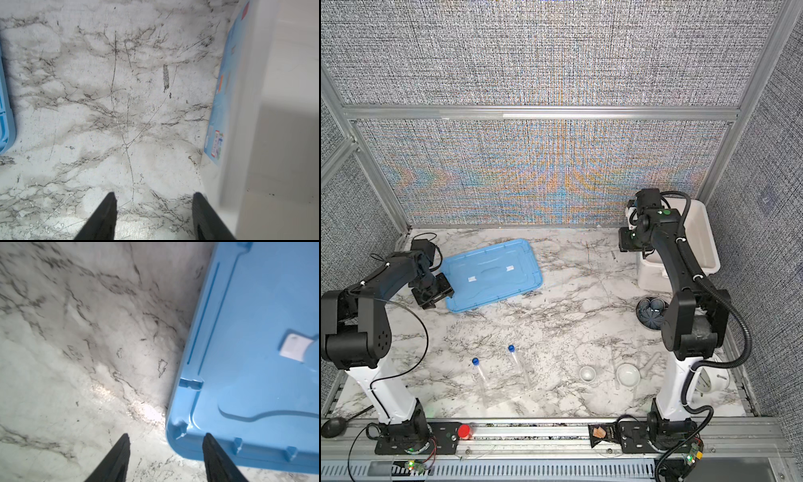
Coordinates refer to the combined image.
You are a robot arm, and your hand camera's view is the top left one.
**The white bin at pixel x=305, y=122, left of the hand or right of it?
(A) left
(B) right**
(B)

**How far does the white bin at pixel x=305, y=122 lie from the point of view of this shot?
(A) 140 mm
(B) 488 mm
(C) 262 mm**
(C)

